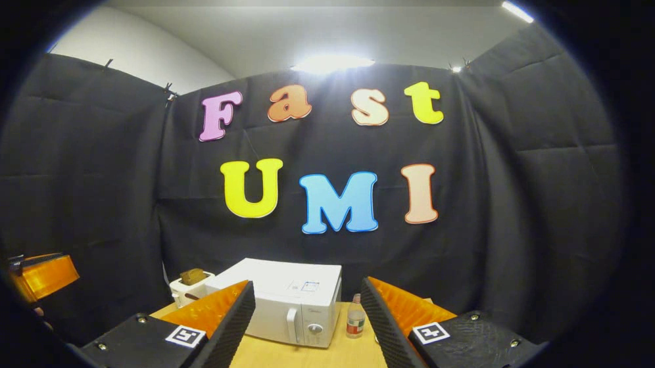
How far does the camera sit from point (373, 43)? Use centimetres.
224.3 centimetres from the camera.
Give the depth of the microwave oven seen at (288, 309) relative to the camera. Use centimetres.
Around 45.7 centimetres.
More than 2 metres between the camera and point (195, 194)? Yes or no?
No.
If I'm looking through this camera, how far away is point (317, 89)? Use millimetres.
Depth: 995 millimetres.
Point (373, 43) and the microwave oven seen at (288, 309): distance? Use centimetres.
My estimate is 321.6 centimetres.
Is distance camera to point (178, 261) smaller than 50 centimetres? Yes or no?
No.
